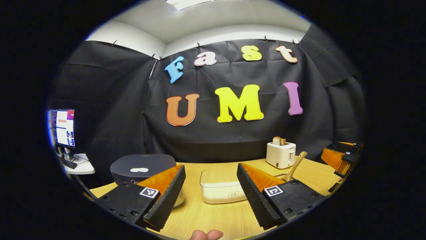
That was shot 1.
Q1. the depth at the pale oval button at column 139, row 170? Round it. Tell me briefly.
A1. Depth: 18 centimetres.

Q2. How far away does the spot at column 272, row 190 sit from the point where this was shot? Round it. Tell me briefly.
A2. The depth is 6 centimetres.

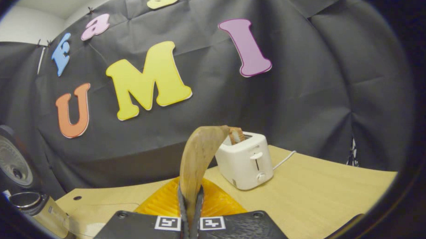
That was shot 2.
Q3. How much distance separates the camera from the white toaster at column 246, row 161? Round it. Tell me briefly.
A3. Its depth is about 38 centimetres.

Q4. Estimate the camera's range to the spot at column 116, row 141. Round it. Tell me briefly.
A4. It's roughly 56 centimetres from the lens.

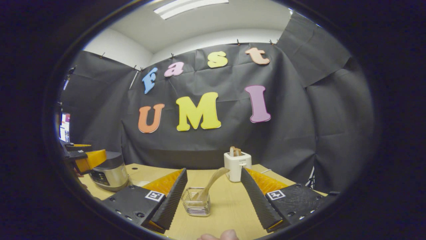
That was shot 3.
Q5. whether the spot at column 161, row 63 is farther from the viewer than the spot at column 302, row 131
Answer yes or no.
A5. yes

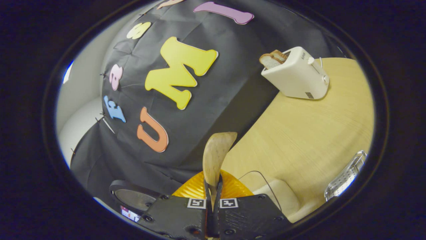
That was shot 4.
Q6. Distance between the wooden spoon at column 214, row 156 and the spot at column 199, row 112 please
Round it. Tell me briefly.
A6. approx 44 centimetres

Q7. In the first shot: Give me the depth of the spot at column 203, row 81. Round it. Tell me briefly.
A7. I'd say 81 centimetres.

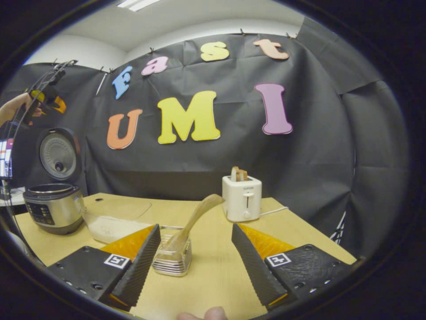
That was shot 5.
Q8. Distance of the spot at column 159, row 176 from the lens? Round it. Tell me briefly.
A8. Roughly 75 centimetres from the viewpoint.

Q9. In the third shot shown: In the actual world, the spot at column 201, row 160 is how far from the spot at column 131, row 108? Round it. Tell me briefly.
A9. Around 104 centimetres, point to point.

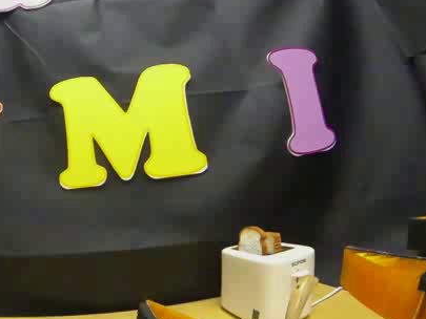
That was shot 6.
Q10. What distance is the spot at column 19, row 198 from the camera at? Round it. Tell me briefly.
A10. 64 centimetres.

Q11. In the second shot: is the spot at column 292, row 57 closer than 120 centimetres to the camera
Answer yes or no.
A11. yes

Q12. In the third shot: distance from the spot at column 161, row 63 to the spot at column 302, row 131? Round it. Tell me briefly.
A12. The distance is about 168 centimetres.

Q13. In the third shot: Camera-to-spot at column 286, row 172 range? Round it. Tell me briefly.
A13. Maybe 60 centimetres.

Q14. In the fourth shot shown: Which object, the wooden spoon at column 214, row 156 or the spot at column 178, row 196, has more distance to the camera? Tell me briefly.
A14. The wooden spoon at column 214, row 156 is farther.

